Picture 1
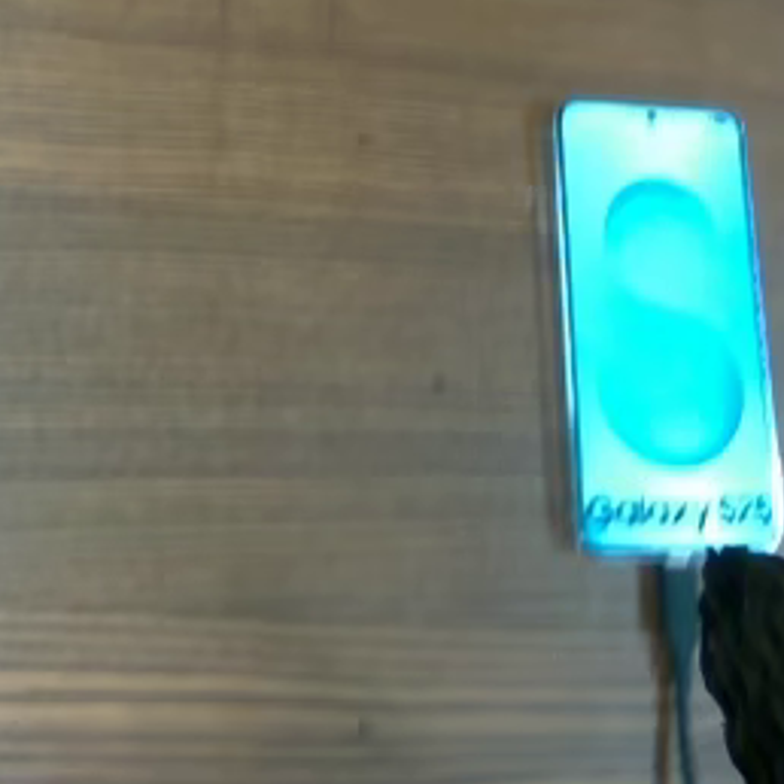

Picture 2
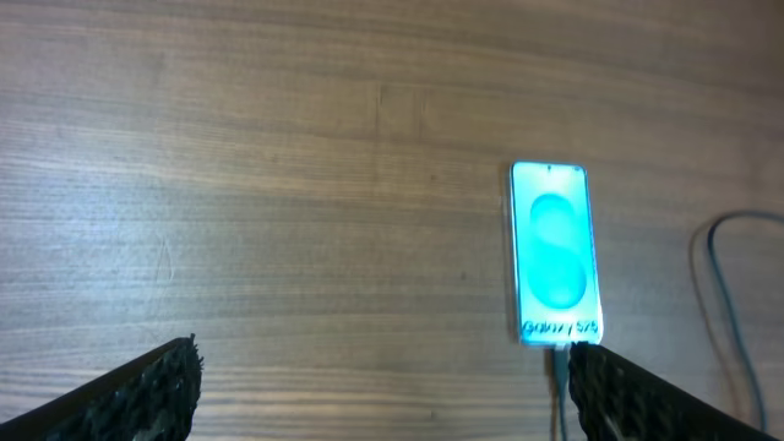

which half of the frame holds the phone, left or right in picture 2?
right
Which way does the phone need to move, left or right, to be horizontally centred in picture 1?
left
